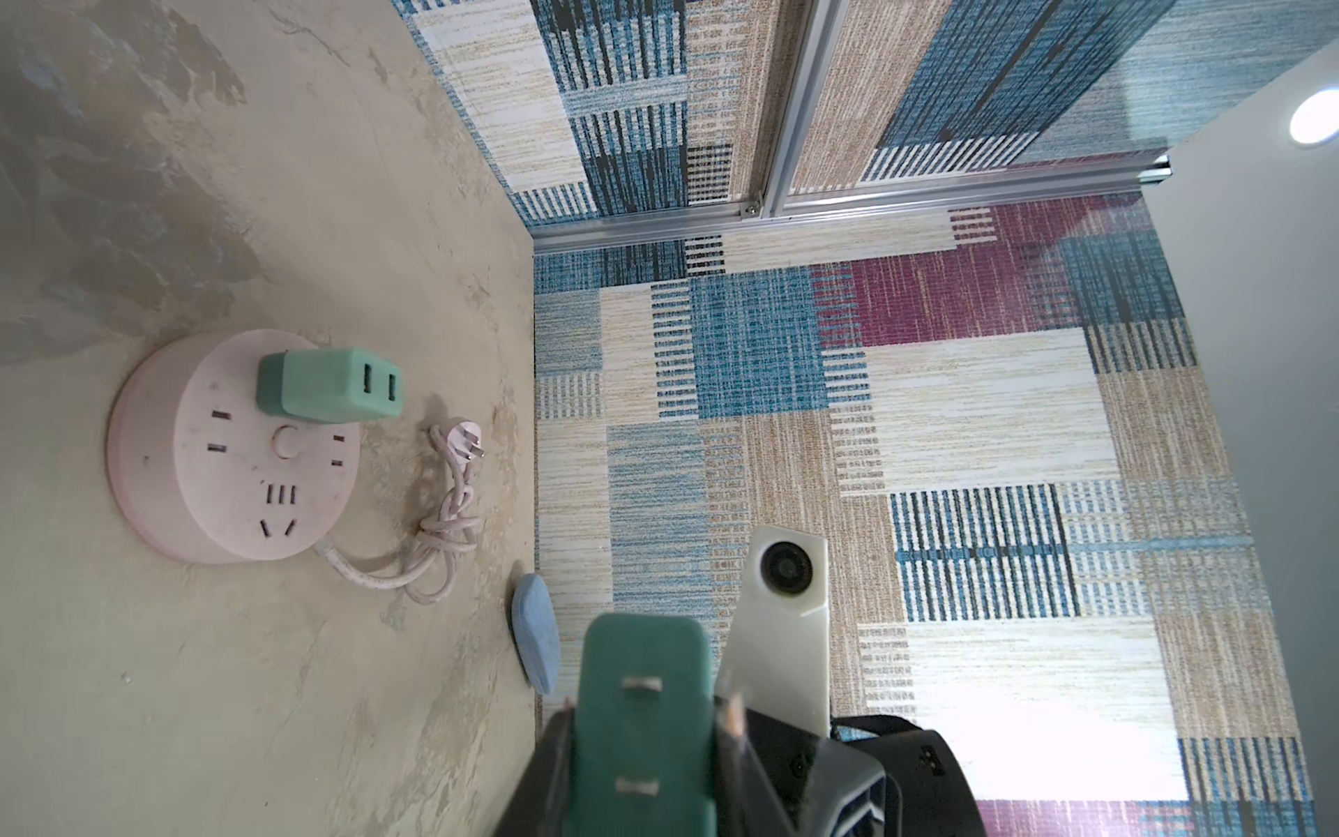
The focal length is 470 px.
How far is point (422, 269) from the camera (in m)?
0.411
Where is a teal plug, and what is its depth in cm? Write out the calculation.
Pixel: (318, 385)
Edge pixels: (329, 348), (330, 422)
Size in pixels = √((330 − 329)² + (422 − 348)²) = 74 px
Actual size ≈ 3.2 cm
Distance = focal length × actual size / size in pixels = 470 × 3.2 / 74 = 20.3 cm
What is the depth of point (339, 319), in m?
0.303
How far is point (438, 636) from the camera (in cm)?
38.7
